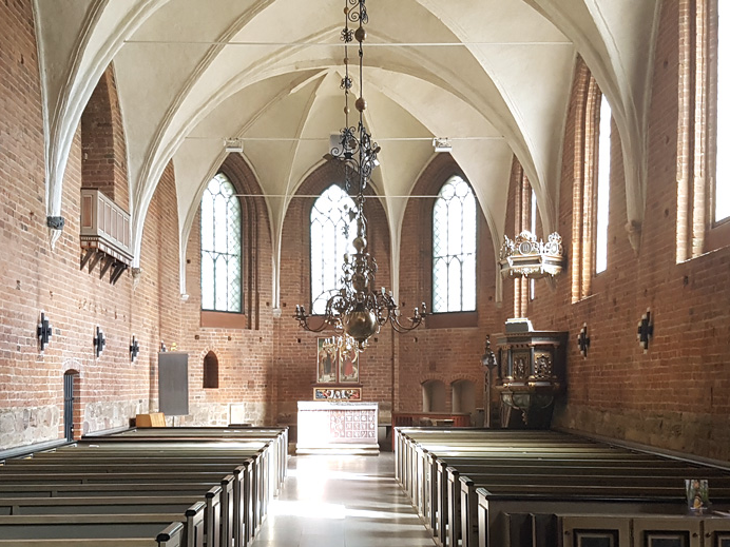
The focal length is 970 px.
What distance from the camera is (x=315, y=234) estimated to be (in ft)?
80.2

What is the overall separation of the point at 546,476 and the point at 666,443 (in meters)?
4.23

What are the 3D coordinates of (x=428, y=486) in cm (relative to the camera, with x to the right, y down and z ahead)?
(62, 209, 949)

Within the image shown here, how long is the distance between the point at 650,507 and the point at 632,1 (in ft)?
24.4

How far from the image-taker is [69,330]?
13269mm

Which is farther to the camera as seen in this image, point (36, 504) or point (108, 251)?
point (108, 251)

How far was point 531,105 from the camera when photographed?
15.5 metres

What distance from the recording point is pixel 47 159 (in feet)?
39.5

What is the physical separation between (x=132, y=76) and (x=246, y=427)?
596 centimetres

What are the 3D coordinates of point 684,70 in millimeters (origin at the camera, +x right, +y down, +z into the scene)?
(3376, -2156, 10314)

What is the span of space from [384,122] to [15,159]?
11.8m

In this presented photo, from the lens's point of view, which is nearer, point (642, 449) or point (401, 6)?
point (642, 449)

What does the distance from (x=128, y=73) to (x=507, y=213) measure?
8.48 metres

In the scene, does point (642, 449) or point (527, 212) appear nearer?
point (642, 449)

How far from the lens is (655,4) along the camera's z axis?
1123 cm

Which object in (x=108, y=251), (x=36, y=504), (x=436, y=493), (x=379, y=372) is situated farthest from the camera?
(x=379, y=372)

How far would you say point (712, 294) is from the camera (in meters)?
9.46

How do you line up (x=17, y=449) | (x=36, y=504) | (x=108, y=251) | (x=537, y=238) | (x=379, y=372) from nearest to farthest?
(x=36, y=504) → (x=17, y=449) → (x=108, y=251) → (x=537, y=238) → (x=379, y=372)

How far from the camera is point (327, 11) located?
16097 mm

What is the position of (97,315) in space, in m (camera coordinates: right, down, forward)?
(-4.17, 0.66, 14.98)

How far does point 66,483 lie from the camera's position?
599 centimetres

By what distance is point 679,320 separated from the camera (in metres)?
10.3

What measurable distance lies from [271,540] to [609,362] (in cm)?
602
